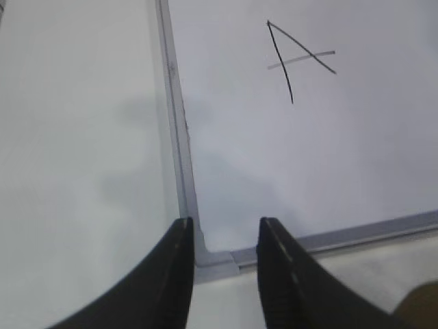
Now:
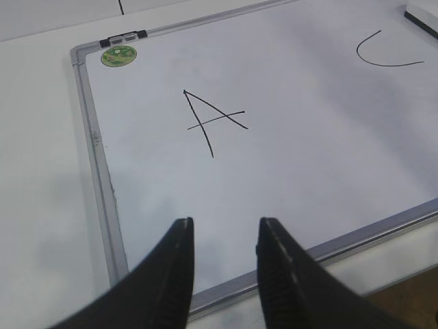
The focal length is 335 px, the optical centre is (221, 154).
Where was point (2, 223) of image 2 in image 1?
[85, 145]
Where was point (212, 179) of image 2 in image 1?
[288, 127]
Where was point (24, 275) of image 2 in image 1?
[103, 197]
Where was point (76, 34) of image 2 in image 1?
out of view
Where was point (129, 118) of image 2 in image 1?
[206, 50]
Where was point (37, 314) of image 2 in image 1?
[114, 234]
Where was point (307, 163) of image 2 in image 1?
[401, 121]
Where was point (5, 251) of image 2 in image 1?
[87, 172]
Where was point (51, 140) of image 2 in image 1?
[130, 68]
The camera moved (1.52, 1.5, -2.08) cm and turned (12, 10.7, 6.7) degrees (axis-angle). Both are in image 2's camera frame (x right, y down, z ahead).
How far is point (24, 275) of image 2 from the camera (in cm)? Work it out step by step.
In image 1: (103, 197)
Lens distortion: small
With the camera's turn undone = (103, 197) rotated by (-12, -10.7, -6.7) degrees = (28, 299)
Parallax in y = 299 − 275 = 24 px
Pixels from centre = 299 − 154 = 145 px
Depth = (focal length × move down − pixels from centre × move ahead) / parallax = (335 × 1.5 − 145 × (-2.08)) / 24 = (502.5 − (-301.6)) / 24 = 804.1 / 24 = 33.5 cm
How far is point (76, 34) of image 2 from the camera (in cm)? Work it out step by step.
In image 1: out of view, so can't triangulate
Estimated depth ≈ 59.1 cm
